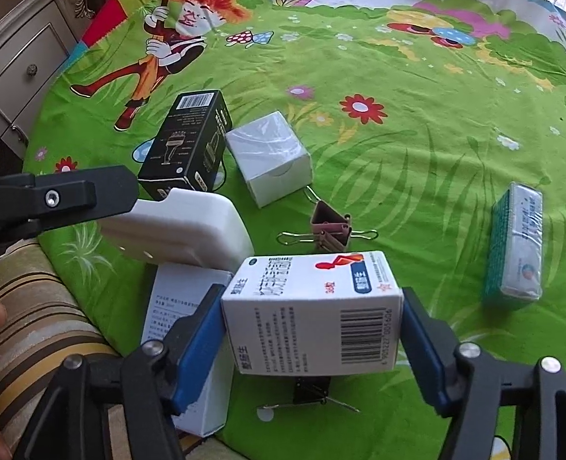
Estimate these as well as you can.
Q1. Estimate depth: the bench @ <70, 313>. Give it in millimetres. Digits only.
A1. 175

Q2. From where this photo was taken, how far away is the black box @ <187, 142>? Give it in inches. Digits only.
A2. 7.1

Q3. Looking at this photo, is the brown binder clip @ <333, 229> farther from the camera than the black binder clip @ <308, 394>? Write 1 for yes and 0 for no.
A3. 1

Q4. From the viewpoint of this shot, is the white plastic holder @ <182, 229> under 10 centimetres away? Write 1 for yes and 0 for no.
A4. 0

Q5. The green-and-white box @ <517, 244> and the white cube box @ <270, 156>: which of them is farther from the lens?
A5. white cube box

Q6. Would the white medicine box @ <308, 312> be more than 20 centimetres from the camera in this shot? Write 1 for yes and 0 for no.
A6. 0

